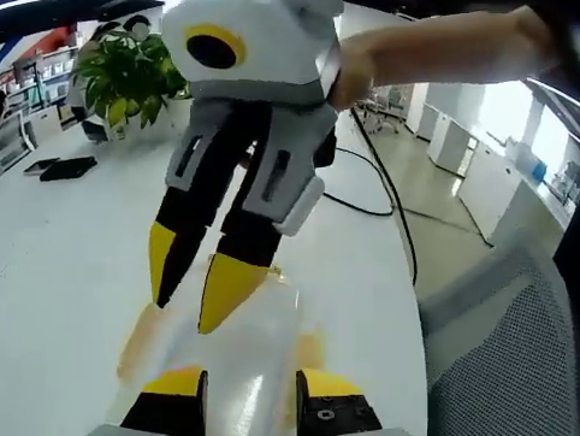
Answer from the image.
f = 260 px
Could you work out the distance between the point at [288, 181] and the point at [416, 429], in cm? Leave out the unit.

25.1

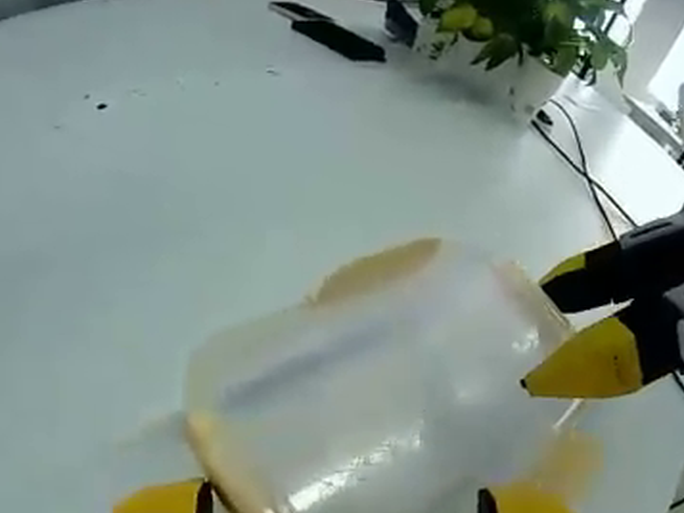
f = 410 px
Could you work out the distance between the point at [642, 96] and the point at [175, 282], in cm? Leave out the unit.

494.5

